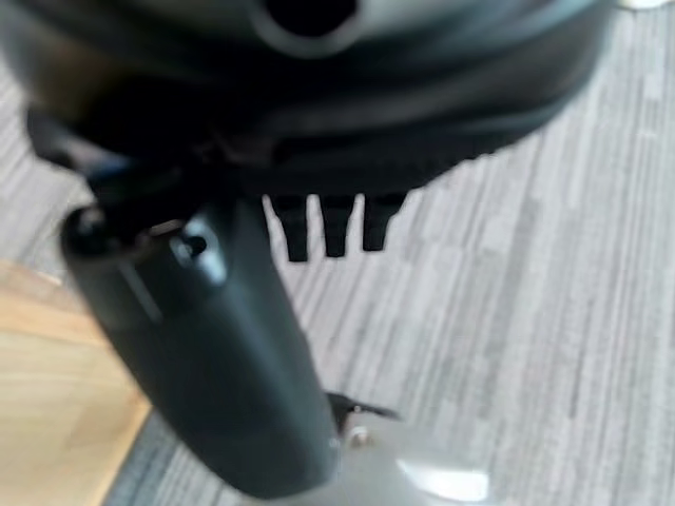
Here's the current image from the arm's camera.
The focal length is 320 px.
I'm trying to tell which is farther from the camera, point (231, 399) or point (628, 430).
My answer is point (628, 430).

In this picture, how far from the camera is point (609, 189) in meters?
About 0.640 m.

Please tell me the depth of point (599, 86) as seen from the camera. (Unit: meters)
I'd estimate 0.717 m.

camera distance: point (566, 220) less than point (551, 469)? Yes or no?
No

